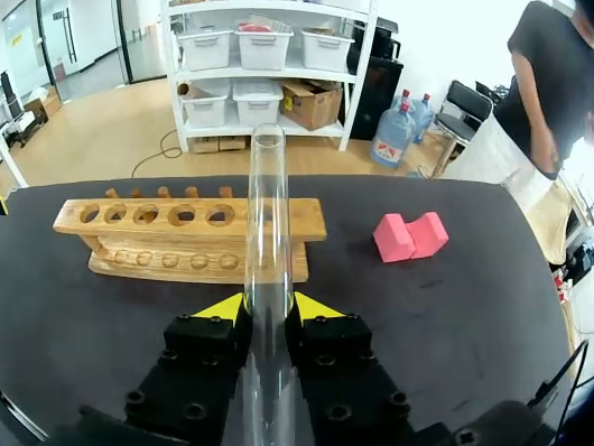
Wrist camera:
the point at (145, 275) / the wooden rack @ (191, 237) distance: 100 mm
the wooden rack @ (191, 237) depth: 152 mm
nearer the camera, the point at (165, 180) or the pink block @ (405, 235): the pink block @ (405, 235)
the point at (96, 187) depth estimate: 254 mm
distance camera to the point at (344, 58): 1126 mm
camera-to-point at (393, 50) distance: 1315 mm
